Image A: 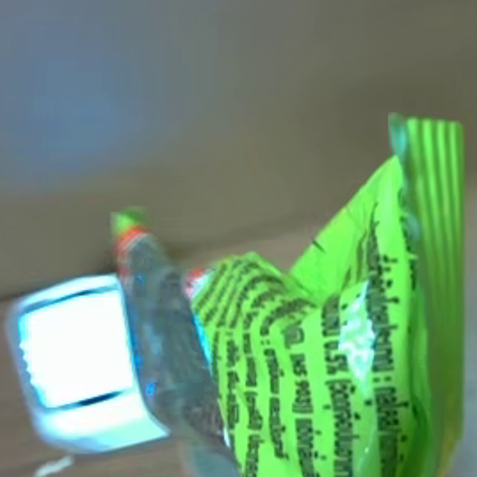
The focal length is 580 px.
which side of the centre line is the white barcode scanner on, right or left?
Left

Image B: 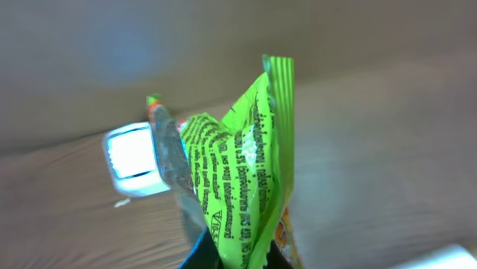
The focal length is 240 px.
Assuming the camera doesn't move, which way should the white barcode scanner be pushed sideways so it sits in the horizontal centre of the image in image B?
Right

